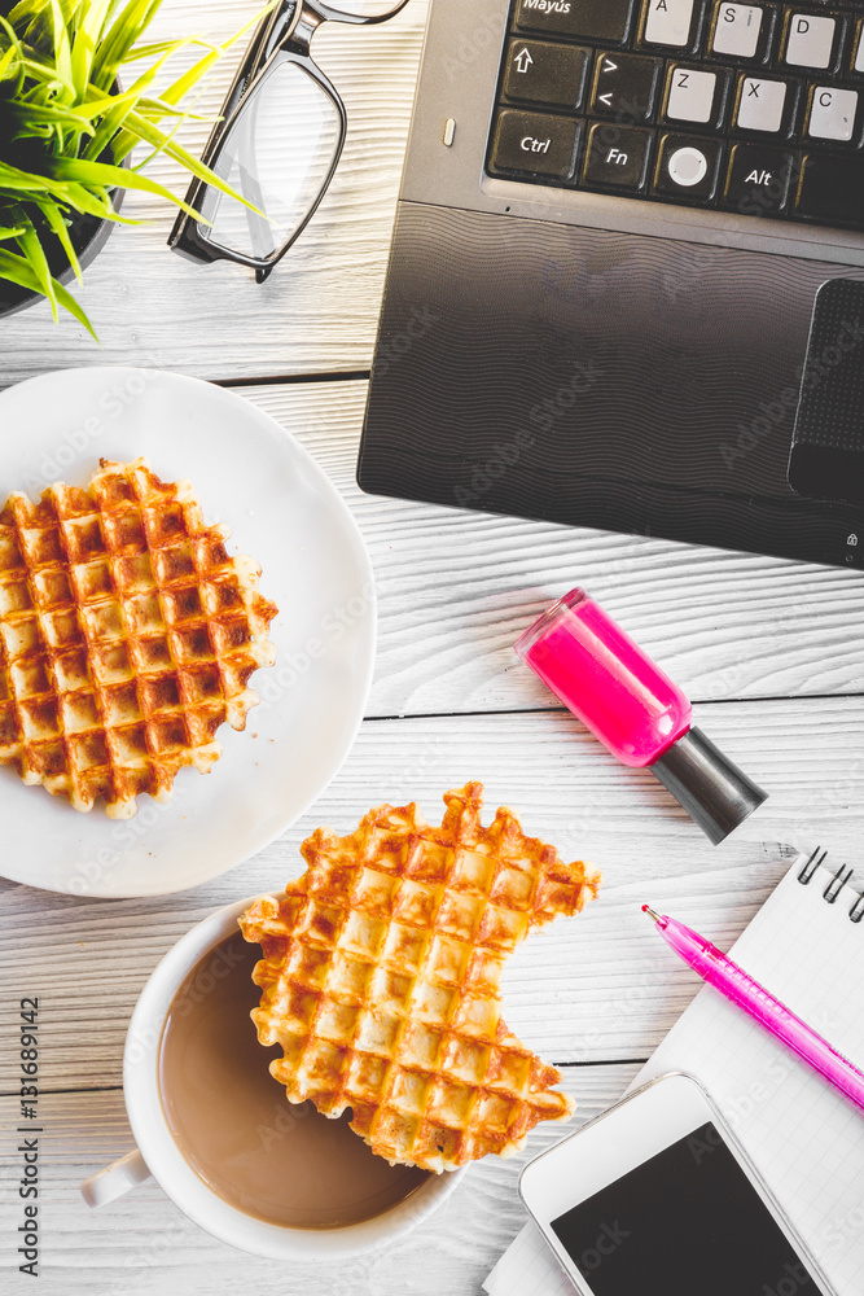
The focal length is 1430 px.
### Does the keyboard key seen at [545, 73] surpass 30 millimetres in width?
No

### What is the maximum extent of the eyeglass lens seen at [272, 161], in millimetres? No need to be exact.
About 78 millimetres.

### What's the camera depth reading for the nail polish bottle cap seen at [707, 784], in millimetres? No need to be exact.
Estimated at 406 millimetres.

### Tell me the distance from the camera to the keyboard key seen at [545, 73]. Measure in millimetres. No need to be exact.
The depth is 359 millimetres.

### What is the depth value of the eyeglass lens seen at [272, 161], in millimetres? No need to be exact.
It's 401 millimetres away.

